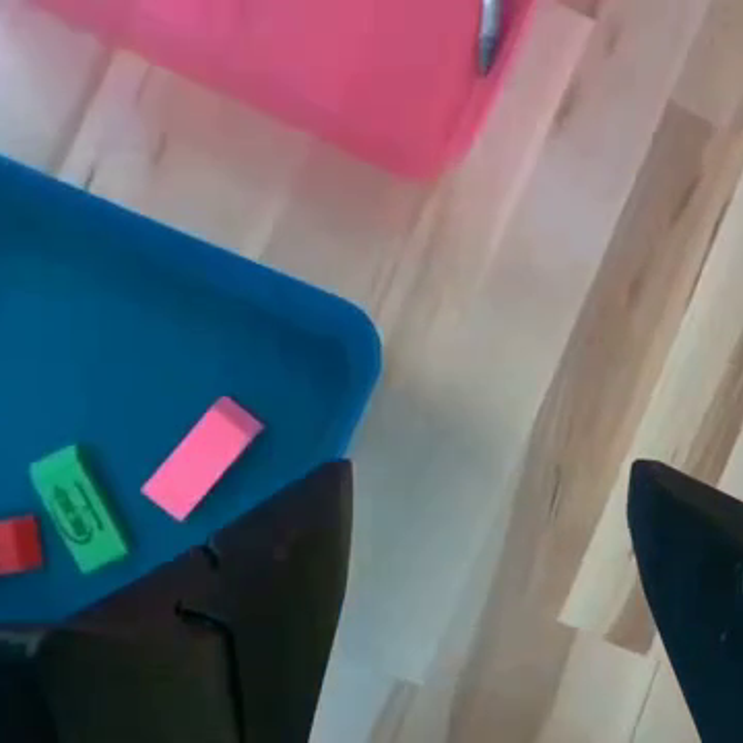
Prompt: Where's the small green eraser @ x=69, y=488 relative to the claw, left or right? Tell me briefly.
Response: Left, that's it.

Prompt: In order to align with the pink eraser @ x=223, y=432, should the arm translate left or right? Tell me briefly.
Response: Hmm, left.

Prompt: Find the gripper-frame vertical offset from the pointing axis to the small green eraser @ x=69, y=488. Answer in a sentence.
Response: Shift 0.08 m down.

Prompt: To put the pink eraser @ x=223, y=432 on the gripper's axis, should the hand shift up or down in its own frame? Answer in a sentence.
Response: The gripper should go down.

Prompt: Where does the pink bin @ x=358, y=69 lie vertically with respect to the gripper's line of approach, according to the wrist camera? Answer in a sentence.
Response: Moving 0.08 m up aligns it.

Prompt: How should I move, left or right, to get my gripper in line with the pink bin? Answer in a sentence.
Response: It's left for the pink bin.

